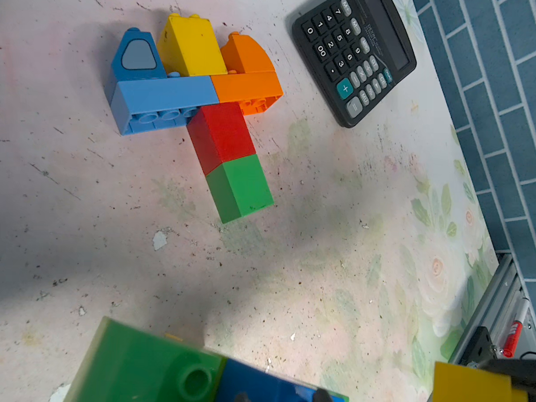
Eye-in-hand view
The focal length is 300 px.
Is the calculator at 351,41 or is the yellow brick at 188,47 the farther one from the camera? the calculator
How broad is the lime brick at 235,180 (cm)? 4.2 cm
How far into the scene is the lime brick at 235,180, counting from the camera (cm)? 21.4 cm
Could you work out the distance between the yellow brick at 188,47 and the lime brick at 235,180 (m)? 0.091 m
